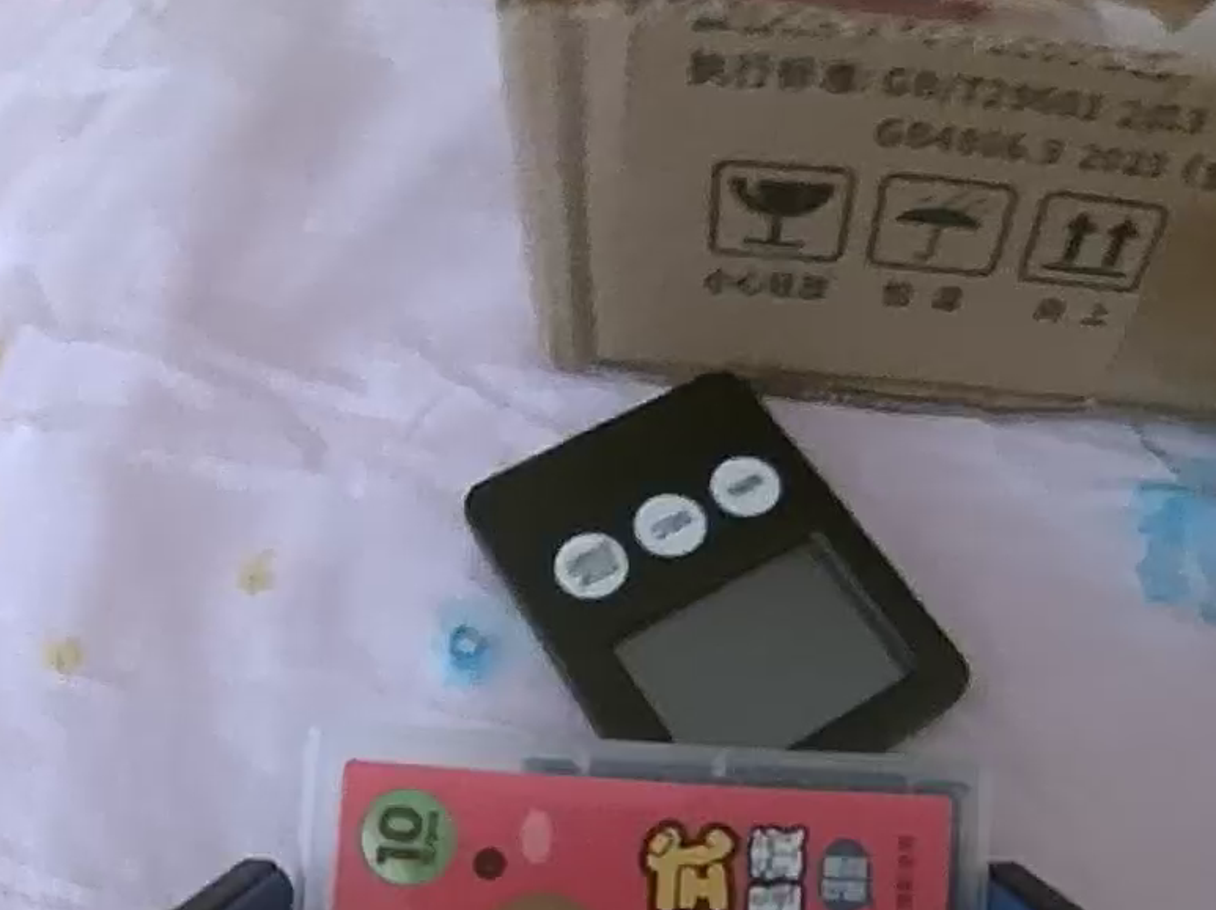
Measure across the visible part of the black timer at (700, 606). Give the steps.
Physical size ~ 5.1 cm
Edges: (568, 688), (851, 513)
Size in pixels = sqrt((851 - 568)**2 + (688 - 513)**2) = 333 px
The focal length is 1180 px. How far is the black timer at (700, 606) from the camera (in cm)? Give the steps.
Distance from the camera = focal length * physical size / size in pixels = 1180 * 5.1 / 333 = 18.1 cm
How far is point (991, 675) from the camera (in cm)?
17.7
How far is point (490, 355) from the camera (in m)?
0.204
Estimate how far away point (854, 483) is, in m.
0.193
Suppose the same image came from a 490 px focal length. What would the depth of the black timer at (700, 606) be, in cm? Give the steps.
Distance from the camera = focal length * physical size / size in pixels = 490 * 5.1 / 333 = 7.5 cm
